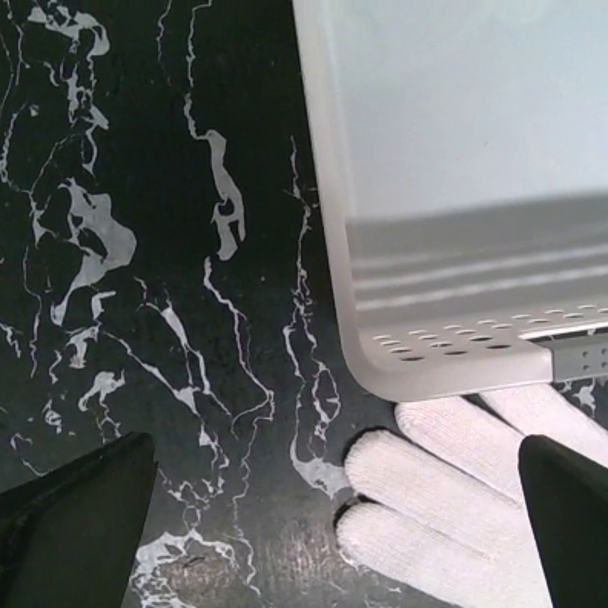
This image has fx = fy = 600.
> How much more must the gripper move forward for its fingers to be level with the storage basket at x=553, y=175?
Roughly 6.1 in ahead of the tips.
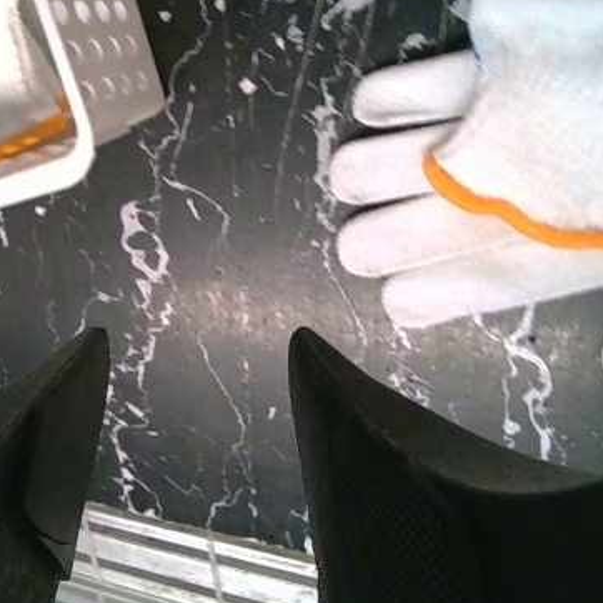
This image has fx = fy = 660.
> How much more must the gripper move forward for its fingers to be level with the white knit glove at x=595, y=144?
Roughly 3.8 in ahead of the tips.
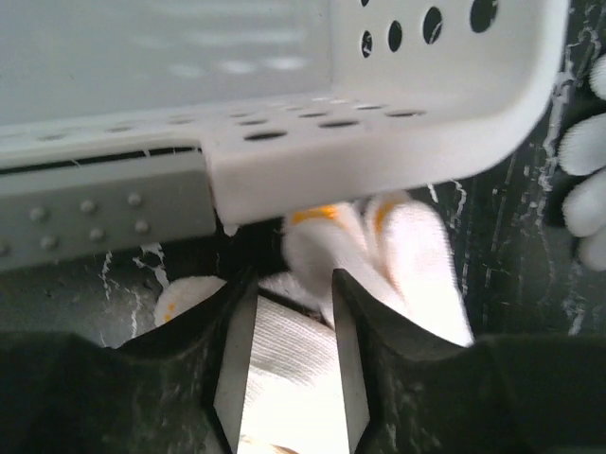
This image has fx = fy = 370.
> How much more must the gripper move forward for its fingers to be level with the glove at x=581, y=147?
Roughly 2.5 in ahead of the tips.
